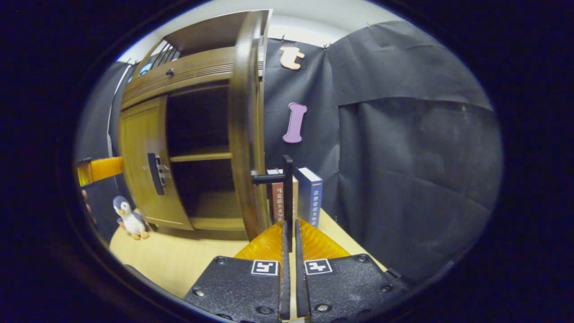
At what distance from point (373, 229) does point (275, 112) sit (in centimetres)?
109.0

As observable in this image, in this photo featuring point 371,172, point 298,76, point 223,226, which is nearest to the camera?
point 223,226

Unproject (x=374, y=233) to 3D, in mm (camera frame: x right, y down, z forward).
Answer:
(537, 477, 680)

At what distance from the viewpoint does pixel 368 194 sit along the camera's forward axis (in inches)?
30.00

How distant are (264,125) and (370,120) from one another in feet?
2.238

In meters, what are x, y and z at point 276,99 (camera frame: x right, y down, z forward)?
(-0.083, -0.523, 0.916)

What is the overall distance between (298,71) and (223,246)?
129.6 centimetres

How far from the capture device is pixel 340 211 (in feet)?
3.608

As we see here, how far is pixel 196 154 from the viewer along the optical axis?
35.2 cm

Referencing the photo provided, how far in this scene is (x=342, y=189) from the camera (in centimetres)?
106.7

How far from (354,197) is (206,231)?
0.918 metres

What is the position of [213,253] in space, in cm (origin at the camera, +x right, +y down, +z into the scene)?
(-27.7, 37.6, 38.8)

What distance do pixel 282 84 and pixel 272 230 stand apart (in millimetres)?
1058

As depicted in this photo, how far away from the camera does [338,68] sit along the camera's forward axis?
2.631 ft

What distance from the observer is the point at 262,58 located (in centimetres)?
28.5

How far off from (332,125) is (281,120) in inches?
15.89

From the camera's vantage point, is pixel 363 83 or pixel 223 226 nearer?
pixel 223 226

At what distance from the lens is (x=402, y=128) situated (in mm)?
477

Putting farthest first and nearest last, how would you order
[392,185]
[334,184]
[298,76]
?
[334,184] > [298,76] > [392,185]

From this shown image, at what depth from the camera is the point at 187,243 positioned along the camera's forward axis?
40.2 centimetres

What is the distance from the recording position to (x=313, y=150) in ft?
3.594

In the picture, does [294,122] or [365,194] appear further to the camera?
[294,122]

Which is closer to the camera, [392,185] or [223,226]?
[223,226]
